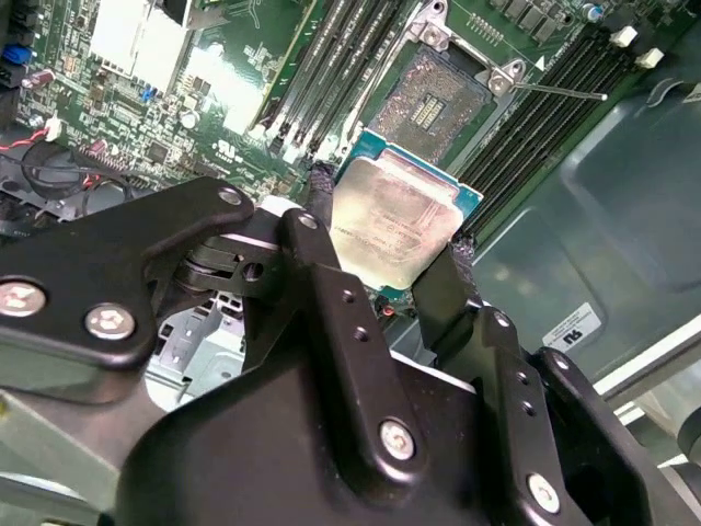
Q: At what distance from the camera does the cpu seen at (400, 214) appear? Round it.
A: about 14 centimetres
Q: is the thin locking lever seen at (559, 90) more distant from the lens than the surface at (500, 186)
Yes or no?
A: no
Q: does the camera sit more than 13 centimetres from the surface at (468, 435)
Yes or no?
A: no
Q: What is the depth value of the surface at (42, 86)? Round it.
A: about 26 centimetres
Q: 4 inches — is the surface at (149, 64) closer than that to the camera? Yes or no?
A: no
